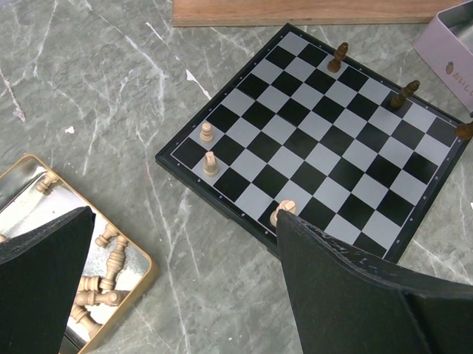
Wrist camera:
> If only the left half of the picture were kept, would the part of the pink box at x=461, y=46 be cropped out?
yes
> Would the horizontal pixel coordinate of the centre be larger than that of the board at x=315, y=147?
no
